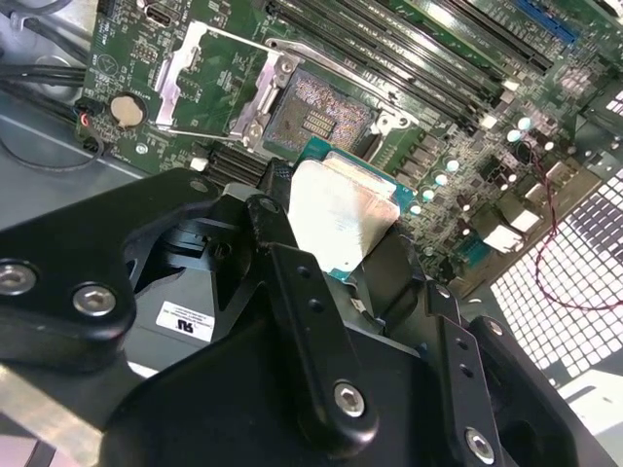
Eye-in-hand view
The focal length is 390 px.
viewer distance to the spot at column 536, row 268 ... 24.8 centimetres
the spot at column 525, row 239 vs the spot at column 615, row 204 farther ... the spot at column 525, row 239
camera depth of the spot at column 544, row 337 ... 22.8 centimetres
